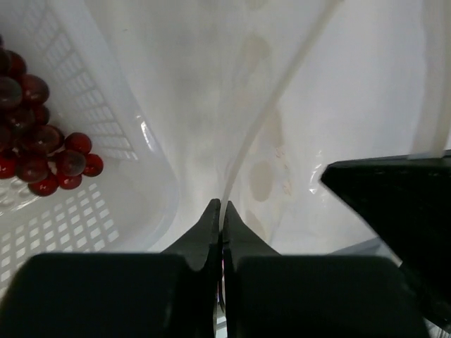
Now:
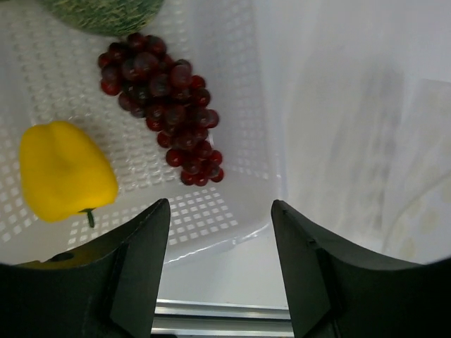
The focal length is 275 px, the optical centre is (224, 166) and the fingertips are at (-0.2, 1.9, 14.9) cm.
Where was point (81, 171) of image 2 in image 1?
out of view
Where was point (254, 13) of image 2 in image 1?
out of view
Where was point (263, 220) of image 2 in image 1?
[151, 222]
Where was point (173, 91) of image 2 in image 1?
out of view
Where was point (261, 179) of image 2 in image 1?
[134, 161]
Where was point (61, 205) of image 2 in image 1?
out of view
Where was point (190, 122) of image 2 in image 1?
out of view
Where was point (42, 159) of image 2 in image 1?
out of view
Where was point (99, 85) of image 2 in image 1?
out of view
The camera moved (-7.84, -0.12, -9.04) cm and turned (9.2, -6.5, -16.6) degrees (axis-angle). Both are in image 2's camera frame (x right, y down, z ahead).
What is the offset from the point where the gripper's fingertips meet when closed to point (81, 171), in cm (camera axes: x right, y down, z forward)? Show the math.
Same point in image 1: out of view, so can't triangulate
Depth ≈ 25.0 cm
Right of the camera = (x - centre x) * depth / focal length = (81 - 224) * 25.0 / 275 = -13.0 cm
Down from the camera = (y - centre y) * depth / focal length = (171 - 166) * 25.0 / 275 = 0.5 cm
Offset = (right, down, depth) - fingertips = (-13.0, 0.5, 25.0) - (-0.2, 1.9, 14.9) = (-12.8, -1.4, 10.1) cm
Between the fingers? no
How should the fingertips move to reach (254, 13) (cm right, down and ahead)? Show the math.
Same point in image 1: out of view, so can't triangulate
Depth ≈ 22.9 cm
Right of the camera = (x - centre x) * depth / focal length = (254 - 224) * 22.9 / 275 = 2.5 cm
Down from the camera = (y - centre y) * depth / focal length = (13 - 166) * 22.9 / 275 = -12.7 cm
Offset = (right, down, depth) - fingertips = (2.5, -12.7, 22.9) - (-0.2, 1.9, 14.9) = (2.7, -14.6, 8.0) cm
Between the fingers? no
